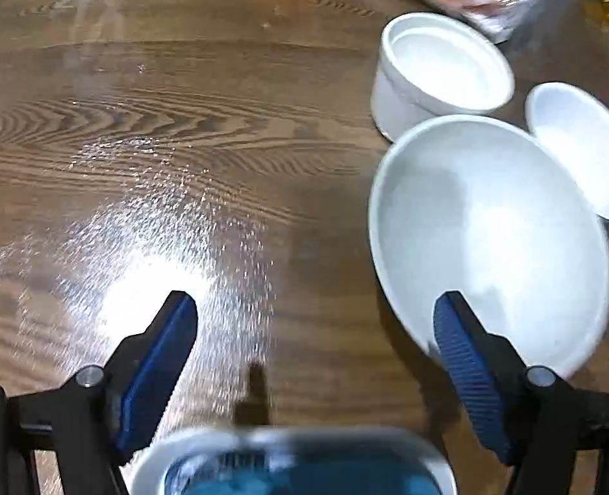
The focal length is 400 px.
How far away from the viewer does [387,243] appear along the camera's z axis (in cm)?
17.5

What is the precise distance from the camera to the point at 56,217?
8.02 inches

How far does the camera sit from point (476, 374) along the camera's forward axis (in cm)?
8.5

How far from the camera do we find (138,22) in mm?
271

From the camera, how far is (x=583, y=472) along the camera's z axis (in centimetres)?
18.0

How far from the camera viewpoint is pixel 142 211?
0.699ft

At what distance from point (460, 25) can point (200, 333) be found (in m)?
0.250

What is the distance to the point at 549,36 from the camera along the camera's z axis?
348 millimetres

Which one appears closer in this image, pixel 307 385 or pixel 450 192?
pixel 307 385

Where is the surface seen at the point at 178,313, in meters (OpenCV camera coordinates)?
(-0.035, 0.019, 0.104)

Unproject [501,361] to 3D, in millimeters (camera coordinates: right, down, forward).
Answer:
(46, 28, 82)

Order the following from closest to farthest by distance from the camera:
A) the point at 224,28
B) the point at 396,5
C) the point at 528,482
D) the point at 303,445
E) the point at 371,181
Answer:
the point at 528,482
the point at 303,445
the point at 371,181
the point at 224,28
the point at 396,5

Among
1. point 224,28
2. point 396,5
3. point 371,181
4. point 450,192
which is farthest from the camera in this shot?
point 396,5

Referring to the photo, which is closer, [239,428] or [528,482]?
[528,482]

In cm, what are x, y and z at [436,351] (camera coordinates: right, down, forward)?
(5.2, 4.3, 14.9)

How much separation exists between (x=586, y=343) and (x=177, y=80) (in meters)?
0.300

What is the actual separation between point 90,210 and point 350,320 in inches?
6.38

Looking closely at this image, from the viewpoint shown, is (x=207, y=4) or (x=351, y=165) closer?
(x=351, y=165)

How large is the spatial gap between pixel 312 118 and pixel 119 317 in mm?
173

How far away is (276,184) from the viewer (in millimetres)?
230

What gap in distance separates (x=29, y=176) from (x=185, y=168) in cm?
11.1

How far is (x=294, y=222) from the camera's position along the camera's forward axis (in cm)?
22.3

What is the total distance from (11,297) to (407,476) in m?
0.226
